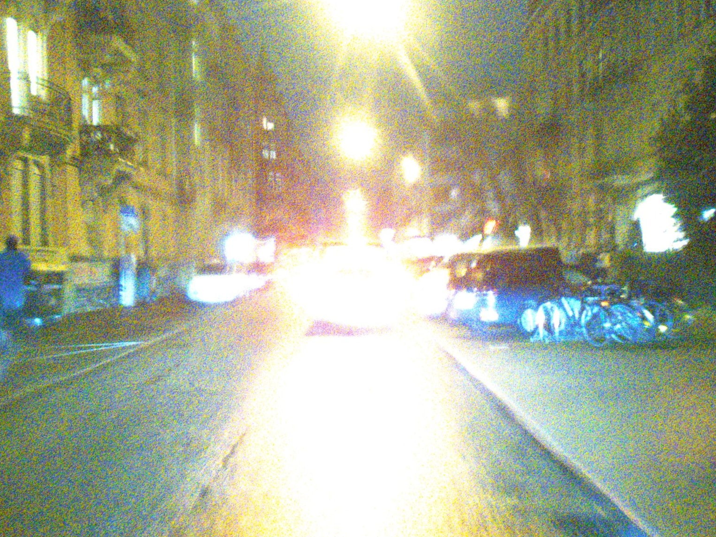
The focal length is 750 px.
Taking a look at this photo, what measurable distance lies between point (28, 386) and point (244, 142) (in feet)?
158

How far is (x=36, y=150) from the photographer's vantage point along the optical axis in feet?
61.8

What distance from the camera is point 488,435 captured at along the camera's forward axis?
6.82 metres

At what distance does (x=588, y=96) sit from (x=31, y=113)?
27.8m

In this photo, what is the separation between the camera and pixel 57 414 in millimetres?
7507

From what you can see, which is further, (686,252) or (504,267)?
(686,252)

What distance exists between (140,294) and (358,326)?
478 inches

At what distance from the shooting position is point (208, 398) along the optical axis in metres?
8.33

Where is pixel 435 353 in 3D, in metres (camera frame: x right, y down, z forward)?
(1.28, 1.33, 12.38)

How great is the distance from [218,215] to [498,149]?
16582 mm

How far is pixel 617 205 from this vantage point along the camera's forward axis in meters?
33.7

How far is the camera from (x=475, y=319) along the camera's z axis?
14917mm

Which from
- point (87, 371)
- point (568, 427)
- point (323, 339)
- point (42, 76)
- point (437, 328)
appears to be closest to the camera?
point (568, 427)

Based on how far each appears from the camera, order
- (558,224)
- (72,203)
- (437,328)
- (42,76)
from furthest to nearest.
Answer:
1. (558,224)
2. (72,203)
3. (42,76)
4. (437,328)

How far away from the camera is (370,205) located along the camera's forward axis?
50.8 m

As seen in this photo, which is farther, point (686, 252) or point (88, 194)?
point (88, 194)

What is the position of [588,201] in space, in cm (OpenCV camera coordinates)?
(1170, -321, 3803)

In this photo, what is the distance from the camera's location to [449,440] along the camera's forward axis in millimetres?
6746

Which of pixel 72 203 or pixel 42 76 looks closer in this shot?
pixel 42 76

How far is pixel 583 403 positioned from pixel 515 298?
662cm

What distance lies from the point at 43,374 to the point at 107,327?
25.0 feet

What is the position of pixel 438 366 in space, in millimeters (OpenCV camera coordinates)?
(1171, 1355, 10974)

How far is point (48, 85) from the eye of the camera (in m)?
19.6
